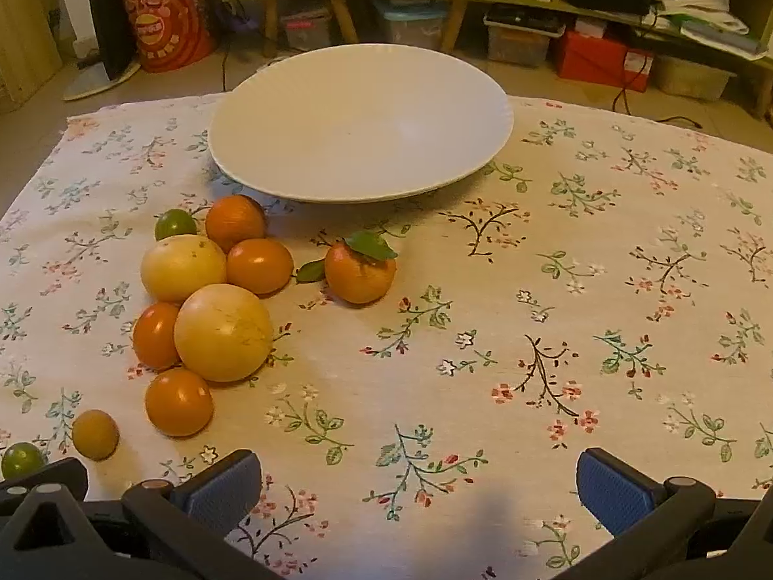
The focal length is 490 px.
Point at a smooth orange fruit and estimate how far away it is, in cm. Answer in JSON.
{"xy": [355, 277], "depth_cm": 25.2}
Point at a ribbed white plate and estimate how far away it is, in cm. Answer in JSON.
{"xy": [344, 123], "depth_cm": 35.3}
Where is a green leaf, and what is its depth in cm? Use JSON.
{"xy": [362, 242], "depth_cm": 24.6}
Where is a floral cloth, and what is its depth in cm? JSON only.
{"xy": [657, 295], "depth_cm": 26.8}
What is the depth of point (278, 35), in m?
1.044
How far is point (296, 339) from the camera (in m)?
0.258
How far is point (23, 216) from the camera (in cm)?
31.0
